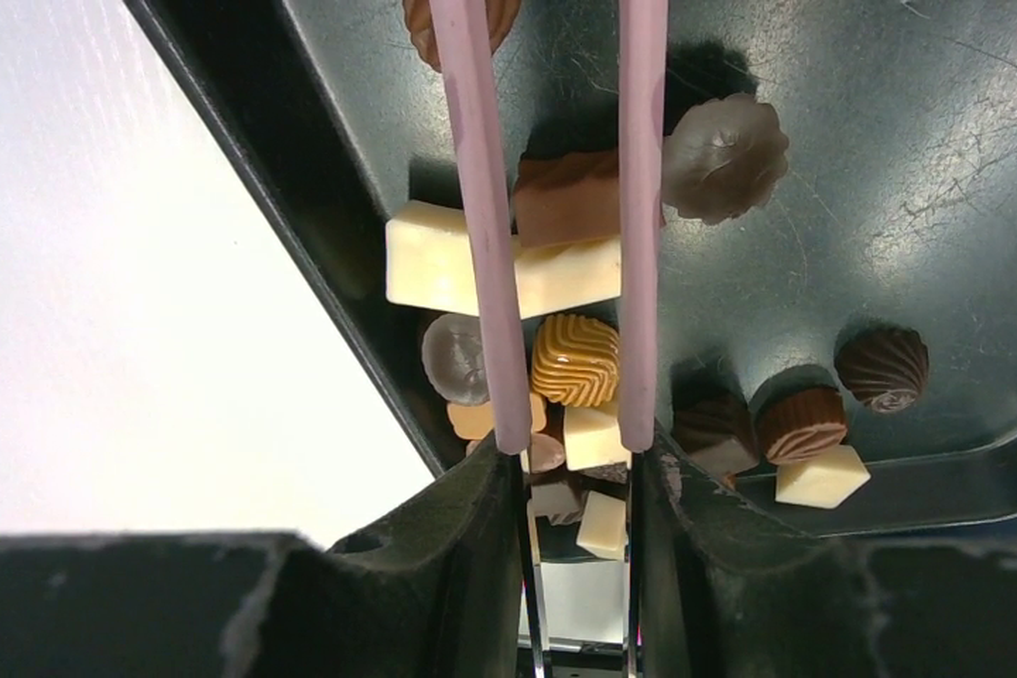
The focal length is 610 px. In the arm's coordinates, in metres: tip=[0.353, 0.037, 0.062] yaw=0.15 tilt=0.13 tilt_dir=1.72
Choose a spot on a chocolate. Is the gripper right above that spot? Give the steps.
Chocolate: pixel (883, 363)
Spot straight below the gripper: (579, 287)
Gap right in the image ≈ 0.099 m
Gap up in the image ≈ -0.024 m
Image right, in the arm's axes = (cos(yaw), sin(yaw)) = (cos(0.15), sin(0.15)) = (0.989, 0.149)
Image up, in the arm's axes = (-sin(yaw), cos(yaw)) = (-0.149, 0.989)
Move = gap right · image right + gap up · image up = 0.099 · (0.989, 0.149) + (-0.024) · (-0.149, 0.989) = (0.101, -0.009) m
Goal = tip + move = (0.353, 0.037) + (0.101, -0.009) = (0.454, 0.028) m
Length of the move = √(0.101² + (-0.009)²) = 0.101 m
Lined up (within 0.02 m)? 0.101 ≥ 0.02, so no
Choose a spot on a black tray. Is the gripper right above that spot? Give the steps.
Black tray: pixel (962, 222)
Spot straight below the gripper: (579, 287)
Gap right in the image ≈ 0.109 m
Gap up in the image ≈ 0.023 m
Image right, in the arm's axes = (cos(yaw), sin(yaw)) = (cos(0.15), sin(0.15)) = (0.989, 0.149)
Image up, in the arm's axes = (-sin(yaw), cos(yaw)) = (-0.149, 0.989)
Move = gap right · image right + gap up · image up = 0.109 · (0.989, 0.149) + 0.023 · (-0.149, 0.989) = (0.104, 0.039) m
Goal = tip + move = (0.353, 0.037) + (0.104, 0.039) = (0.457, 0.076) m
Length of the move = √(0.104² + 0.039²) = 0.111 m
Lined up (within 0.02 m)? 0.111 ≥ 0.02, so no
